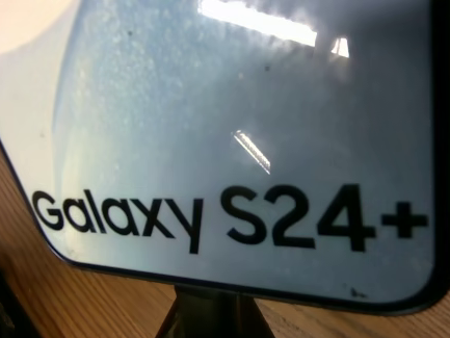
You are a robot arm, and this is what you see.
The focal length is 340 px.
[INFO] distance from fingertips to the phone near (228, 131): 64 millimeters.
